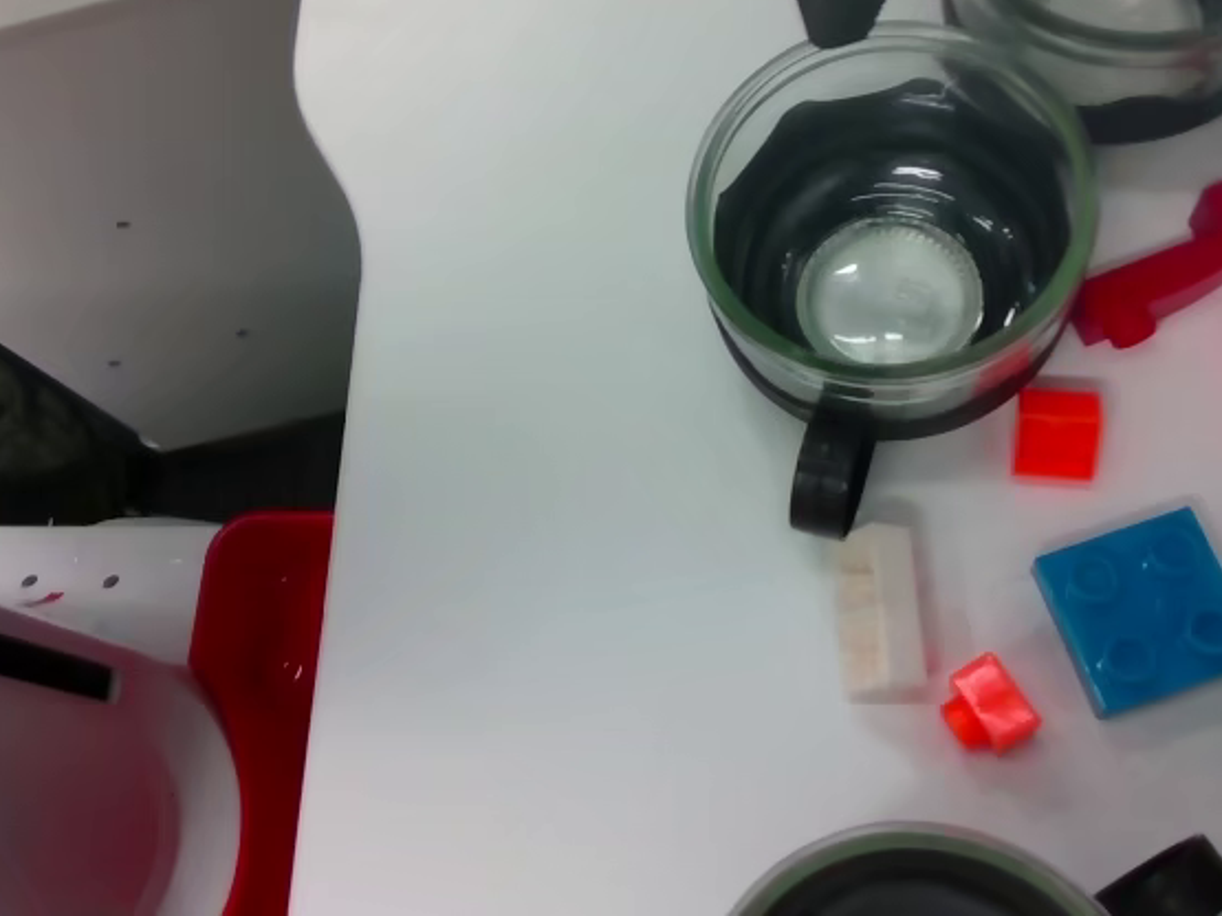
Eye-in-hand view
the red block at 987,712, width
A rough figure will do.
15 mm
